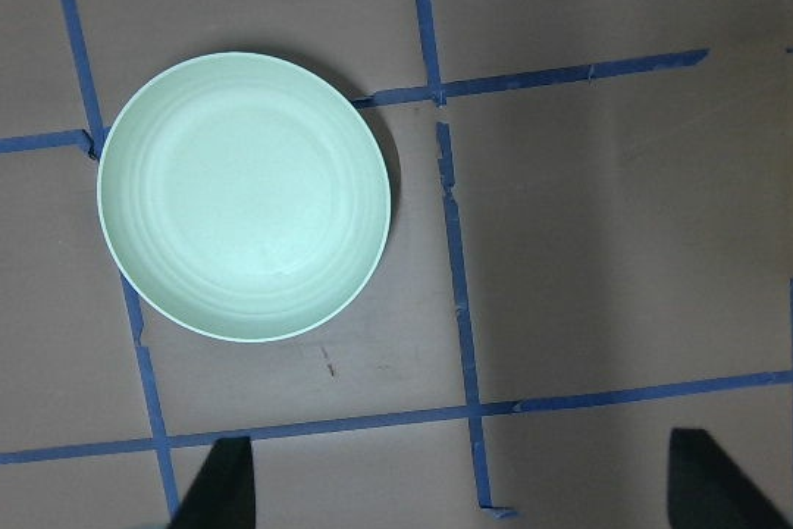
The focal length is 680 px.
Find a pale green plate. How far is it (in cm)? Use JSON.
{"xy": [243, 216], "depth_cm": 48.5}
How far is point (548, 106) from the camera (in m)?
0.47
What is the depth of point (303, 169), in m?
0.48
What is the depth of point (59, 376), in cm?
51.6
